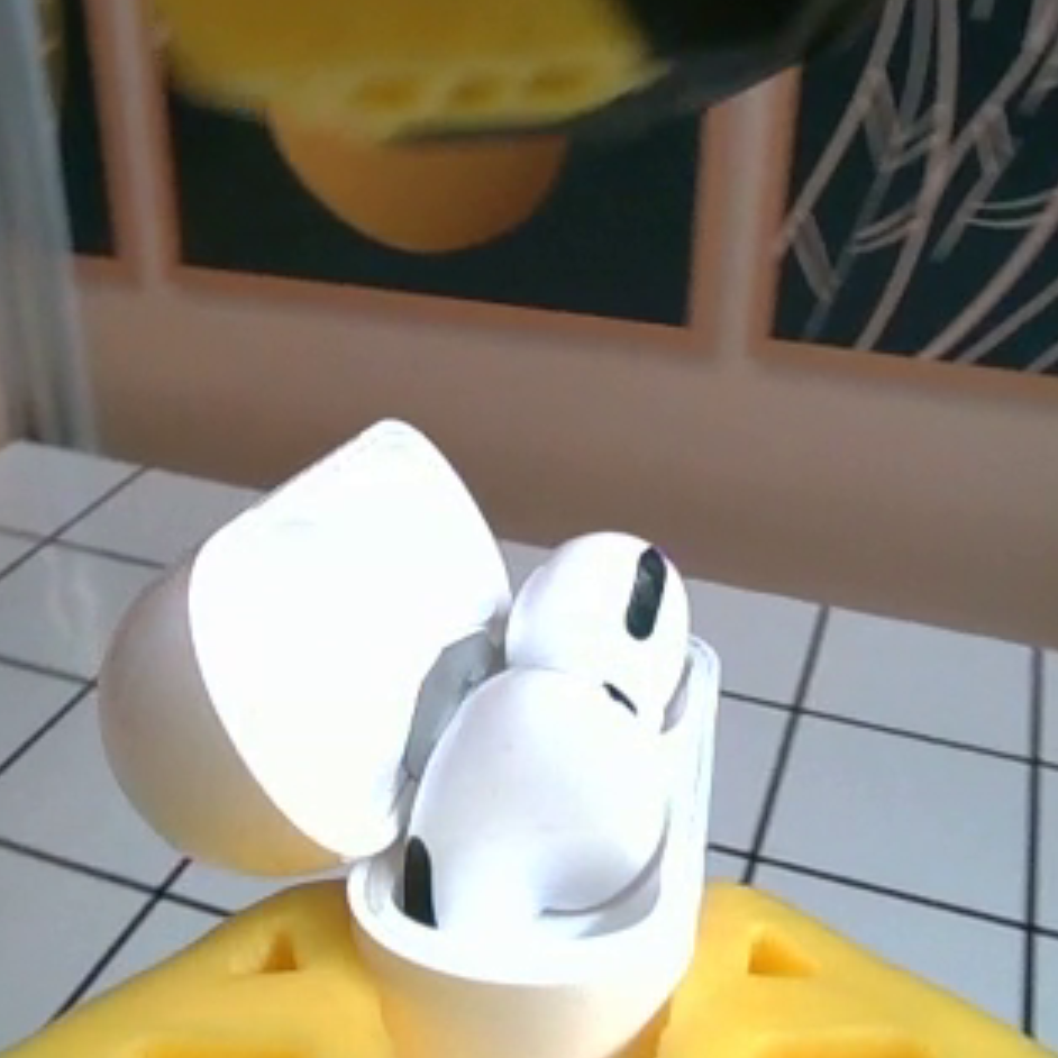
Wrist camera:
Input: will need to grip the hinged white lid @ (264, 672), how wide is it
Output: approximately 1.9cm
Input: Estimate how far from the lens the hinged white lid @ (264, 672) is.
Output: approximately 7.7cm
